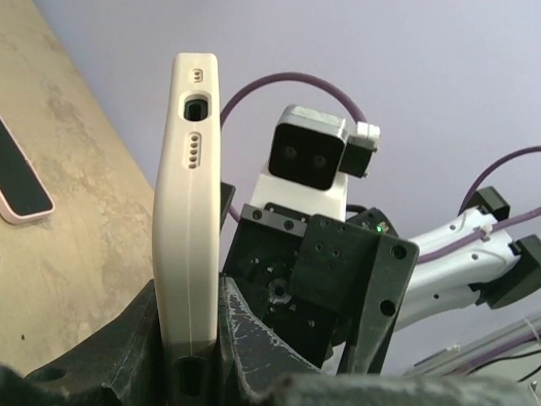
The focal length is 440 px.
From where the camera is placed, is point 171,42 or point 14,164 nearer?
point 14,164

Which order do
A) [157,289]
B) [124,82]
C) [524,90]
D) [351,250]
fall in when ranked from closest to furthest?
[157,289]
[351,250]
[524,90]
[124,82]

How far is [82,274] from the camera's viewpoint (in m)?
0.458

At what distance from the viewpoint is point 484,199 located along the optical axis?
0.461 meters

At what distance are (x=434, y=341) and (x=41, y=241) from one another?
0.697 metres

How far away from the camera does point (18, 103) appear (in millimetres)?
528

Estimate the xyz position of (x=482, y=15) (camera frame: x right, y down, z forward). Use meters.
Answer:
(0.332, -0.295, 0.744)

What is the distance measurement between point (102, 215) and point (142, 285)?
0.107 m

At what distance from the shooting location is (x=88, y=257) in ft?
1.597

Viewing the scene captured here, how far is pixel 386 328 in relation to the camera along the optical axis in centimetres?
22.0

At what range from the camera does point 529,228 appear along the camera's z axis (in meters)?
0.783

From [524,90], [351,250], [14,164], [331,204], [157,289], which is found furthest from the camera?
[524,90]

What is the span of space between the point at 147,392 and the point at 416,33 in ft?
2.568

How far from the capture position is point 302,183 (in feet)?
0.930

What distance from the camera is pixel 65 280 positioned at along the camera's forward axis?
42.7 cm

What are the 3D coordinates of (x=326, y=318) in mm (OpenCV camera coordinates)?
(32, 66, 258)

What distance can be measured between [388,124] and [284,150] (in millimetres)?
548

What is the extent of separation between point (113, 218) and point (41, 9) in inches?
19.86

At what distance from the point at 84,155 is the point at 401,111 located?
0.519 metres

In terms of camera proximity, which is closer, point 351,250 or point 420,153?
point 351,250

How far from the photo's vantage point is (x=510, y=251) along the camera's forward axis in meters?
0.434

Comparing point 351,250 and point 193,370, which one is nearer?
point 193,370

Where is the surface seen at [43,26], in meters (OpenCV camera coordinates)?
(-0.404, -0.315, 0.746)
